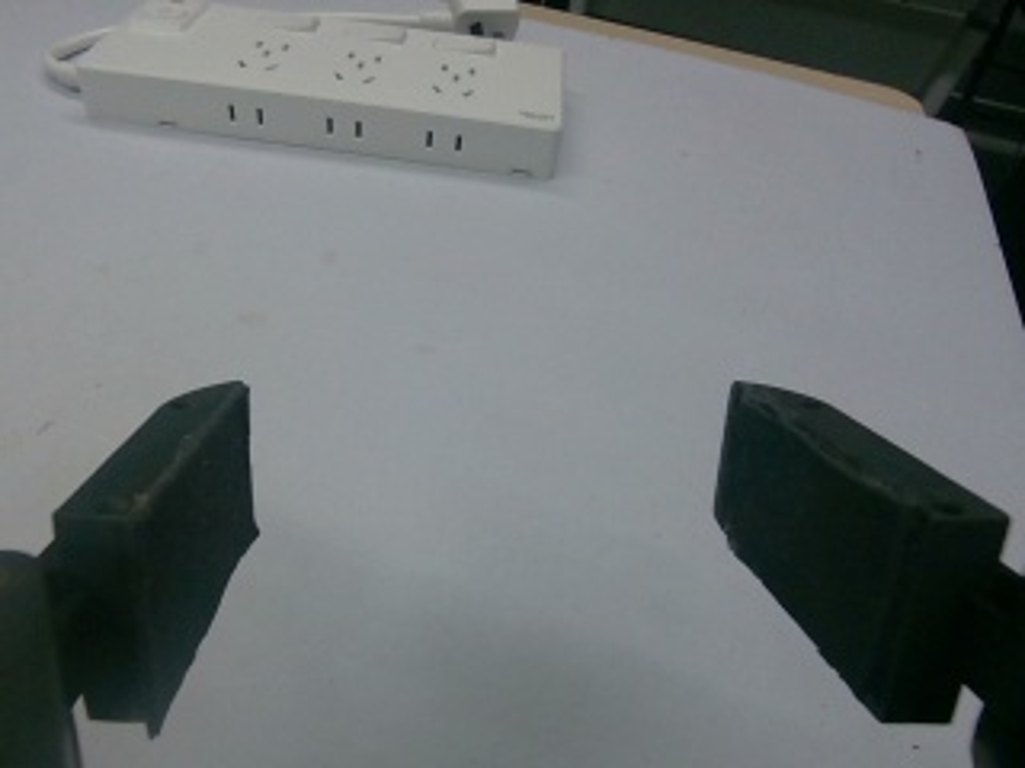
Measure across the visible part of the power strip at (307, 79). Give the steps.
Physical size: about 21.2 cm
Edges: (92, 50), (562, 114)
Apparent size = sqrt((562 - 92)^2 + (114 - 50)^2) = 474 px
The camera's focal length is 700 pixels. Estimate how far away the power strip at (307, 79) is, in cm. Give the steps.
Depth = focal length * physical size / apparent size = 700 * 21.2 / 474 = 31.3 cm
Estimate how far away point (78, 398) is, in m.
0.203
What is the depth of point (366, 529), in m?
0.179
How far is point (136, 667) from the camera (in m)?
0.068
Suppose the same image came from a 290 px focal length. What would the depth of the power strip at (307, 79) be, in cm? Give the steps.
Depth = focal length * physical size / apparent size = 290 * 21.2 / 474 = 13.0 cm
